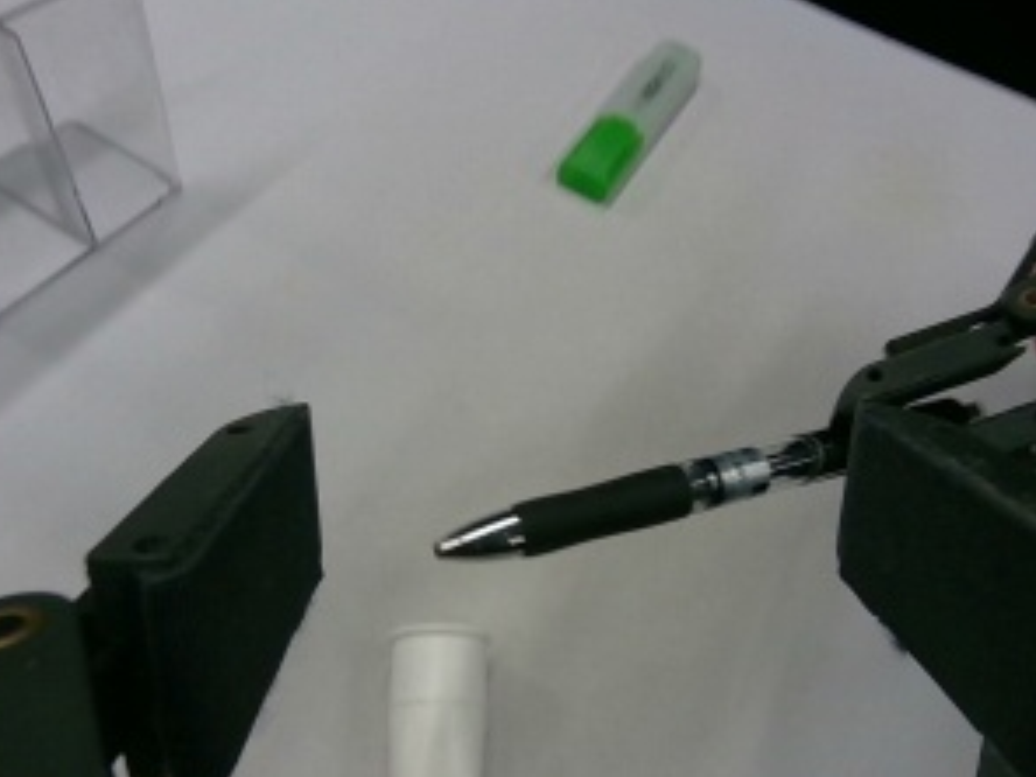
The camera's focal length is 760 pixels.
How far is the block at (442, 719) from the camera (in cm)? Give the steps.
Actual span ~ 2.2 cm
Endpoints: (390, 719), (484, 719)
Span in the image = 484 - 390 = 94 px
Distance from the camera = focal length * actual span / span in the image = 760 * 2.2 / 94 = 17.8 cm
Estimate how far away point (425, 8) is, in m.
0.377
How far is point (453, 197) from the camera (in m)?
0.307
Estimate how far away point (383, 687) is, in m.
0.200
